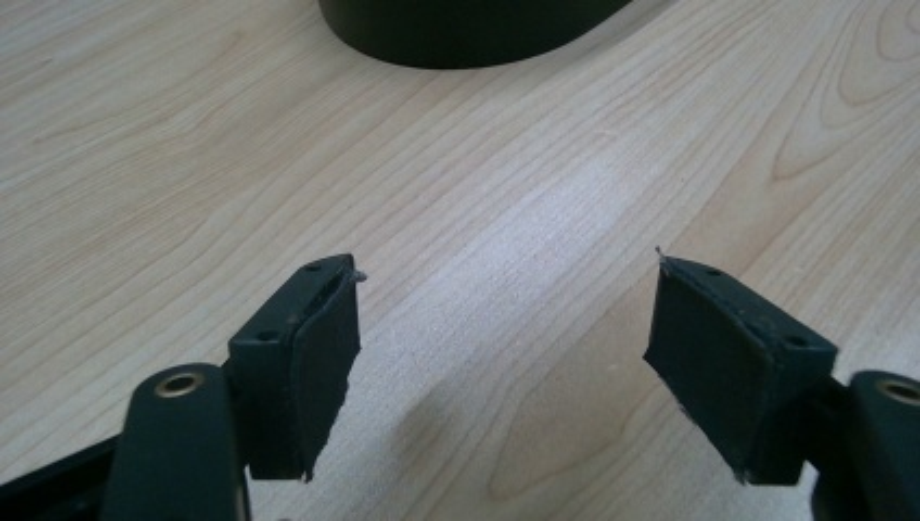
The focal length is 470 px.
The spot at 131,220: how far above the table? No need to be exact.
0 centimetres
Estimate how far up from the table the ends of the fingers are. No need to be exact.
2 centimetres
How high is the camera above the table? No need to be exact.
12 centimetres
